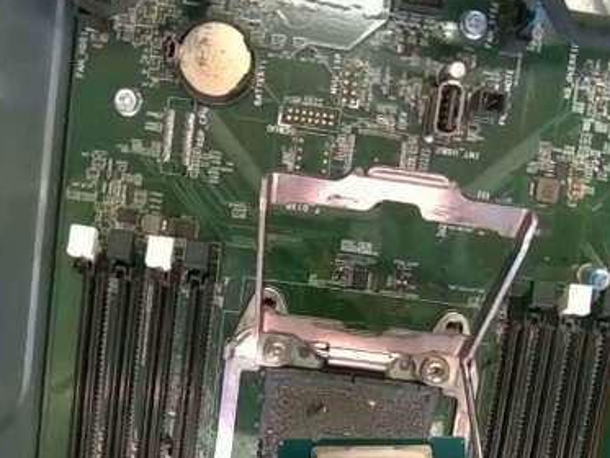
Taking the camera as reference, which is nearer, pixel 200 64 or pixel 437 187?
pixel 437 187

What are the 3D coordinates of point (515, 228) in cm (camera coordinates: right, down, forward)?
(4.7, 0.0, 14.4)

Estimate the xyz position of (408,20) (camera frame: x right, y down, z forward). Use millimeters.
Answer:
(30, -59, 190)

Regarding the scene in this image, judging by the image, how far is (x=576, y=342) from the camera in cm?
18.6

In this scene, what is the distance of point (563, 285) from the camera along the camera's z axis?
17.5 cm

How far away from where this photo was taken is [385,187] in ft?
0.459

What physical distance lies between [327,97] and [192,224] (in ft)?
0.176

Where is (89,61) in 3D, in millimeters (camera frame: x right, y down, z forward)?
(-61, -47, 191)

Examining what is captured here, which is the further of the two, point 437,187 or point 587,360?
point 587,360

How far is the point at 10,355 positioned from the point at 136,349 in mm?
33

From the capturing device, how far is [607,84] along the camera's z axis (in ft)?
0.622

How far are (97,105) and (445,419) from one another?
0.137 m

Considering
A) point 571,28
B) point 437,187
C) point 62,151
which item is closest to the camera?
point 437,187

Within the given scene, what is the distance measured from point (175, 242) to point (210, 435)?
59 mm

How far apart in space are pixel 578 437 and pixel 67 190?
168 millimetres

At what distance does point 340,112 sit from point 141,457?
0.117m

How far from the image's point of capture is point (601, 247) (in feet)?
0.625

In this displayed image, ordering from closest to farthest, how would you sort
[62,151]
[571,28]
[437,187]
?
[437,187] → [571,28] → [62,151]

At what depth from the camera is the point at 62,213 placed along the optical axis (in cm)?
19.1

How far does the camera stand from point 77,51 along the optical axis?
191 mm

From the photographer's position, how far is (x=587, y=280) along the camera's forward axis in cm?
18.5

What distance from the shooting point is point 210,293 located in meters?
0.189
